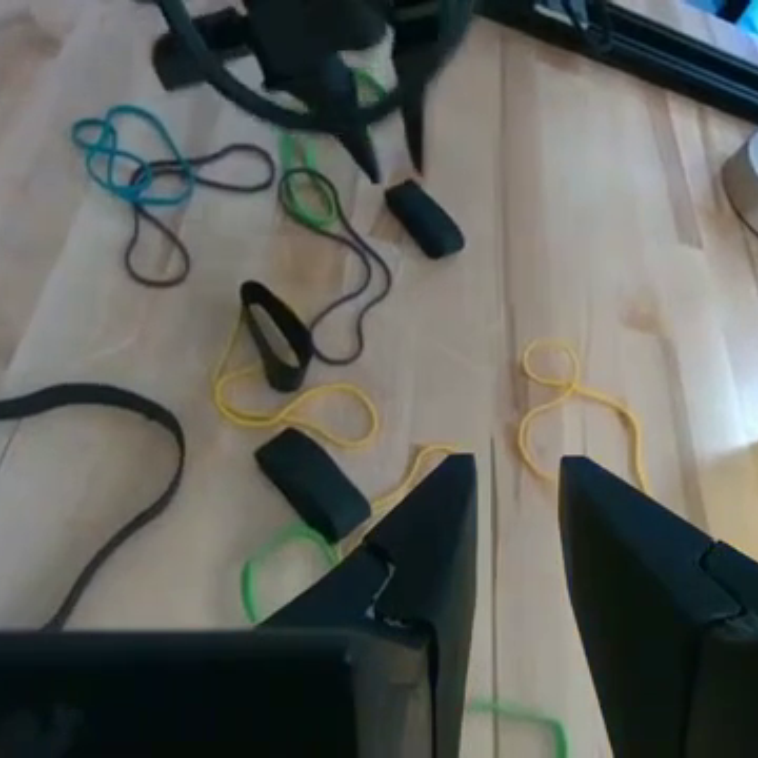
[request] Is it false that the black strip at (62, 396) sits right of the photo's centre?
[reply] yes
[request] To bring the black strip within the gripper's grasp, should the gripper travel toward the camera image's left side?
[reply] yes
